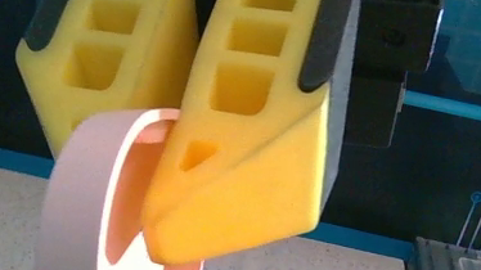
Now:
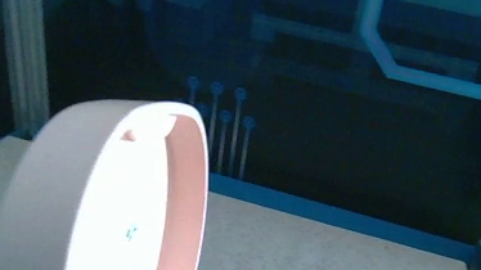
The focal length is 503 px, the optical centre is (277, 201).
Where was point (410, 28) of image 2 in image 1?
hidden
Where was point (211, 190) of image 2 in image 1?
hidden
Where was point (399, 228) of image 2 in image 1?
[340, 229]
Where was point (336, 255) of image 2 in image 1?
[280, 261]
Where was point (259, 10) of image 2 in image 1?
hidden
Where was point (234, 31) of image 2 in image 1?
hidden
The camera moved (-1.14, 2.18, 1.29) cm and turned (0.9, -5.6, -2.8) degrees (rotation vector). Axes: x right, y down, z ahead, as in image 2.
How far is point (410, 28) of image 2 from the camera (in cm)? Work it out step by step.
Match in image 1: hidden, so can't triangulate
Estimated depth ≈ 61.8 cm
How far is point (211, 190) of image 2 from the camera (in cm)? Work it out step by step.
Match in image 1: hidden, so can't triangulate
Estimated depth ≈ 74.6 cm
